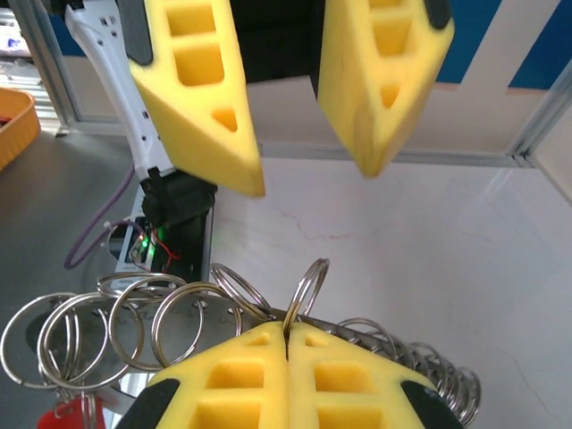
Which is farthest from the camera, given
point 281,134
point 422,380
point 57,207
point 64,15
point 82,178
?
point 281,134

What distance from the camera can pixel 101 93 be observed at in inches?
26.58

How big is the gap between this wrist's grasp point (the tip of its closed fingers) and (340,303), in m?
0.420

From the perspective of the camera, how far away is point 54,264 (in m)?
0.481

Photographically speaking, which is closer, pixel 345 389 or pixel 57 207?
pixel 345 389

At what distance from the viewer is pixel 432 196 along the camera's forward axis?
0.672 metres

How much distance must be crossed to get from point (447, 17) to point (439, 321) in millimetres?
487

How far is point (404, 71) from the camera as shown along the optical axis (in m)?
0.083

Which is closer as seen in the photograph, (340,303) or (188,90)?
(188,90)

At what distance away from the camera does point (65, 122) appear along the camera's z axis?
689 mm

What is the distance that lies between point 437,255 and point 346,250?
15.4 cm

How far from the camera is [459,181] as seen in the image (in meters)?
0.711

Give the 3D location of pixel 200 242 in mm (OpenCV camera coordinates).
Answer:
(-123, 41, 516)

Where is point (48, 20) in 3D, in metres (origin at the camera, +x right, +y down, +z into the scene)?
(-0.389, -0.321, 0.575)

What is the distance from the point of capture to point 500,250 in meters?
0.596

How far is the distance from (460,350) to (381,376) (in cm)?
48.3

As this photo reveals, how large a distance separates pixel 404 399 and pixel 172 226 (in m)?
0.418

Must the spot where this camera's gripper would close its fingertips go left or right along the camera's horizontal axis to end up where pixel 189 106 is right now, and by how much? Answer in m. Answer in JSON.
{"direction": "left", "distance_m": 0.022}

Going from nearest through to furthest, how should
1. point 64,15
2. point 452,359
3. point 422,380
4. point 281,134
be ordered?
1. point 422,380
2. point 64,15
3. point 452,359
4. point 281,134

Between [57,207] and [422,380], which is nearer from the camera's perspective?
[422,380]

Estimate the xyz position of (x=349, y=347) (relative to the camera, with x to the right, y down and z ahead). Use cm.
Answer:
(1.4, 2.9, 7.7)

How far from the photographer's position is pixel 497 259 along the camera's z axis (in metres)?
0.583

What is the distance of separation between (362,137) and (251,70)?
6.9 cm

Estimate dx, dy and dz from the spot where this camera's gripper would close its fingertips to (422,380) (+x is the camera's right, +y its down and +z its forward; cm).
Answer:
(2.4, -0.3, -2.9)

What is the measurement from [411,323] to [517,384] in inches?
5.70

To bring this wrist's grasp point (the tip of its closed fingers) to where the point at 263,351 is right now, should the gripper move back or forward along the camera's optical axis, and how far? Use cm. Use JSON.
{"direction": "back", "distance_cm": 2.0}

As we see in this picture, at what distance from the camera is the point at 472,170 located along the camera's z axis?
0.743m
